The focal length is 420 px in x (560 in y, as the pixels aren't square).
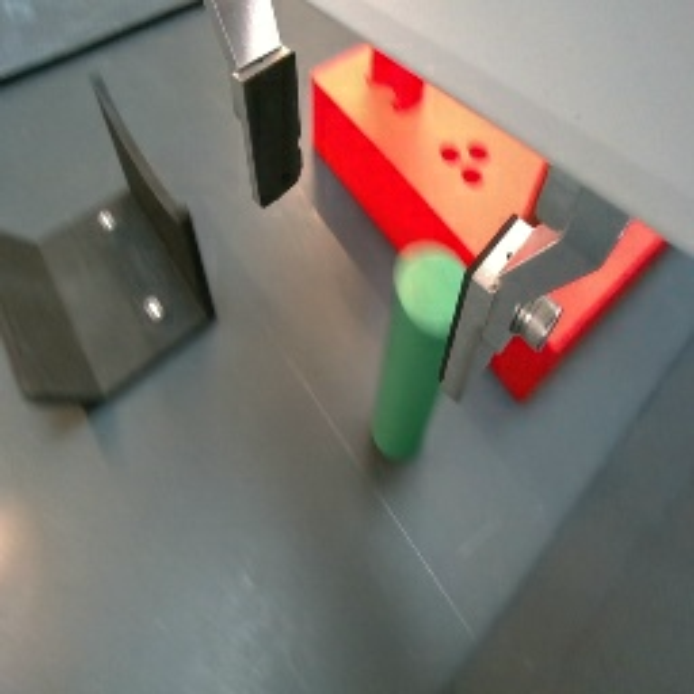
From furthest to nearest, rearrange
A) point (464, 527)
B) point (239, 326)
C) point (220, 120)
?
point (220, 120)
point (239, 326)
point (464, 527)

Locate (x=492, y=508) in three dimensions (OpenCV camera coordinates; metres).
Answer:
(0.086, 0.068, 0.236)

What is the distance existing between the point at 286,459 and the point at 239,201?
165mm

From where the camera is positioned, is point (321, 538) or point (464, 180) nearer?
point (321, 538)

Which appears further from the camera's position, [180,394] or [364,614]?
[180,394]

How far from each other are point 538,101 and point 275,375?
219mm

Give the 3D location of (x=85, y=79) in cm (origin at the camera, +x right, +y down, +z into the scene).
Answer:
(-23.6, -18.6, 38.9)

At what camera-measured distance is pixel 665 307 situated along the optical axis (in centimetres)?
30.1

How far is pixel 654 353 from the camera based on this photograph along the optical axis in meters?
0.283

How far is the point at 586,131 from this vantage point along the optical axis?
0.060m

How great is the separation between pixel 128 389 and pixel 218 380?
54 mm

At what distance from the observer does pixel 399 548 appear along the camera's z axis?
0.741 ft

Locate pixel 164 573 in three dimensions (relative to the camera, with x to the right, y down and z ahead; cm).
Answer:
(-9.0, 8.8, 21.7)

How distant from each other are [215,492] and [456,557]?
134 millimetres

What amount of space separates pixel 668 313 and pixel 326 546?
27.1 cm

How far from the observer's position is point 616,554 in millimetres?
199

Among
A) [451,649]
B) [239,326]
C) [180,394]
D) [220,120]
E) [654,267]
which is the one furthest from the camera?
[220,120]

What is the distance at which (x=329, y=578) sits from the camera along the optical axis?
218 mm

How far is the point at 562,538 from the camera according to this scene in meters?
0.220

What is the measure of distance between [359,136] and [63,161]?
24.3 centimetres

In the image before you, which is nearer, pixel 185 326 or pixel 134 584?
pixel 134 584

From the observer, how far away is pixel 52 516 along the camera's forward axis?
0.743 ft

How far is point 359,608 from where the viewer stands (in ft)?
0.700
